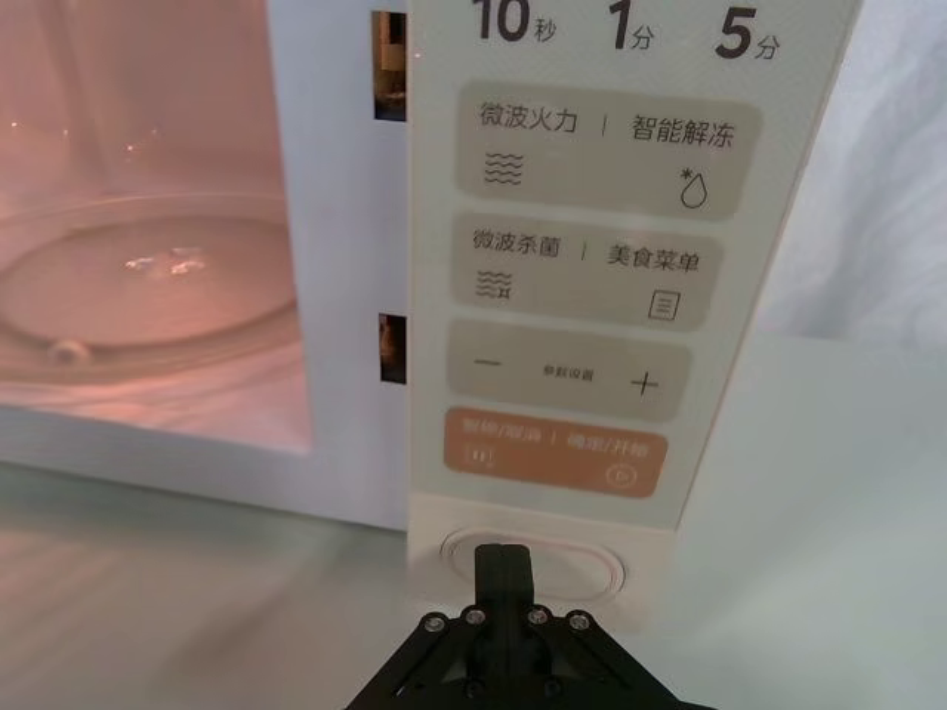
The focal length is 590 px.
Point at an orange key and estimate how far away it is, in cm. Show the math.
Location: (555, 454)
Endpoints: (446, 437), (662, 468)
Size in pixels = √((662 - 446)² + (468 - 437)²) = 218 px
True size ≈ 5.8 cm
Depth = focal length · true size / size in pixels = 590 · 5.8 / 218 = 15.7 cm
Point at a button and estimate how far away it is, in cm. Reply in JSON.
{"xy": [568, 571], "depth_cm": 18.0}
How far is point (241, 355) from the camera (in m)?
0.262
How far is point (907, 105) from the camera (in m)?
0.389
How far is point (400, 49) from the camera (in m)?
0.117
